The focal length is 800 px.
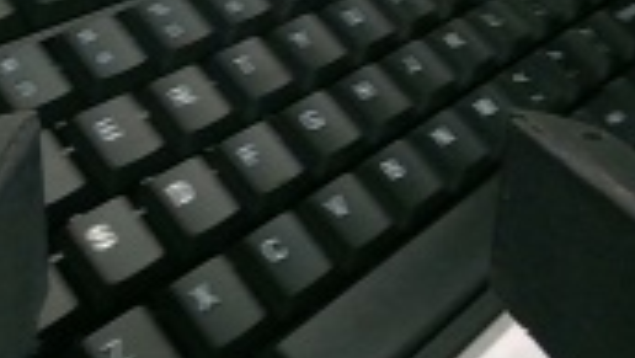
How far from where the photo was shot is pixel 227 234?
0.157m

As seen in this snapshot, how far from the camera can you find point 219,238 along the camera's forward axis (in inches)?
6.13

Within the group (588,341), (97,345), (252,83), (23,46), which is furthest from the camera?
(252,83)

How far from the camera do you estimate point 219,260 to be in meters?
0.150

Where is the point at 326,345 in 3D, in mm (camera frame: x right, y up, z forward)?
(1, -30, 152)

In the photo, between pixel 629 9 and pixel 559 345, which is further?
pixel 629 9

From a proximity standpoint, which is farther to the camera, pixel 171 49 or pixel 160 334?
pixel 171 49

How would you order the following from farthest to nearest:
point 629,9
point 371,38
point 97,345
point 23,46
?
point 629,9, point 371,38, point 23,46, point 97,345

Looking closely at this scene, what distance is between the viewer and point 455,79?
0.208 m

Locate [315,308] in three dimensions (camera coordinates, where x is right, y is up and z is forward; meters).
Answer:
(-0.001, -0.025, 0.160)

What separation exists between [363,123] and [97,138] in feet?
0.207

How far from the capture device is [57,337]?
133mm

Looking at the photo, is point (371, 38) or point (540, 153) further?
point (371, 38)

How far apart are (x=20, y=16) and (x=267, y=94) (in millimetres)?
56

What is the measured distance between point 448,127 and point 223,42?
0.187 feet

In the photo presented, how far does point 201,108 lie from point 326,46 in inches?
1.61

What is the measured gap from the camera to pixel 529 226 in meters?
0.099

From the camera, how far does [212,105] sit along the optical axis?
0.550 ft

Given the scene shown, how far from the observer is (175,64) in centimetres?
17.3

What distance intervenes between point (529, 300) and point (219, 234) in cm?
7.0

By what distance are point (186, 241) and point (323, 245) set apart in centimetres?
3.0

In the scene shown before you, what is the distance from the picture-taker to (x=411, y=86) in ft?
0.649

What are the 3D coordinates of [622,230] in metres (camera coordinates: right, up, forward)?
(0.029, -0.005, 0.083)
